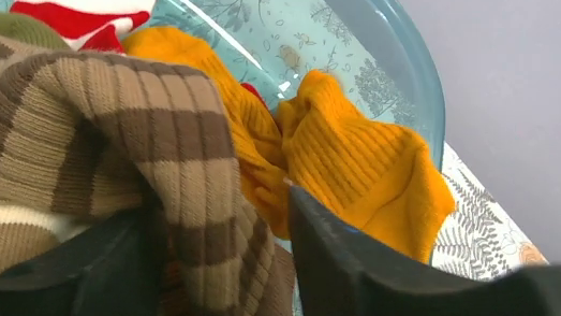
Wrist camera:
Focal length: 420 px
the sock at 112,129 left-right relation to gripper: left
